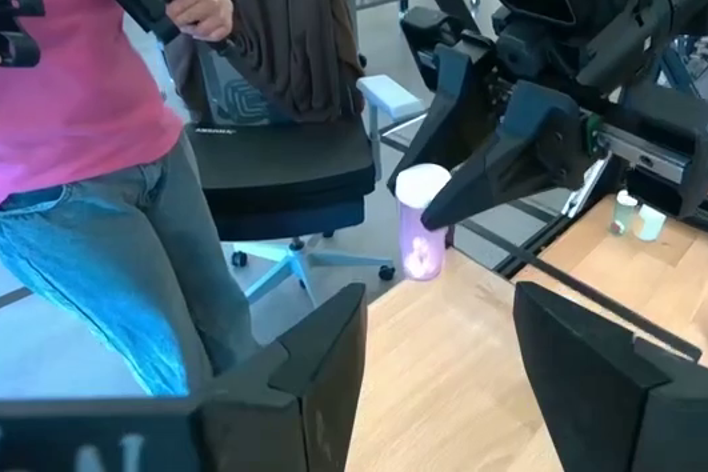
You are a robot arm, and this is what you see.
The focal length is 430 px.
Q1. How far does the hand have to reach forward to get level with the pink bottle at (426, 178)? Reply in plain English.
A1. Along the gripper's pointing direction, the pink bottle at (426, 178) lies ahead of the fingertips by 10.7 cm.

Q2. I need to point straight at the pink bottle at (426, 178). How much left/right, how much up/down? Reply in plain English.
A2. Getting the TCP in line with the pink bottle at (426, 178) takes 0.1 cm left and 0.6 cm up.

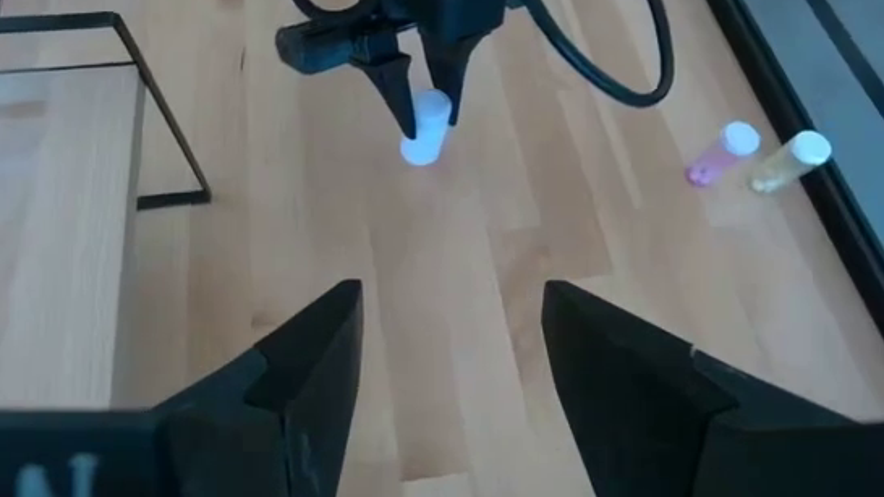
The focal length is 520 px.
Q3. How far does the hand have to reach forward to get level with the pink bottle at (739, 143)? Reply in plain English.
A3. Along the gripper's pointing direction, the pink bottle at (739, 143) lies ahead of the fingertips by 29.8 cm.

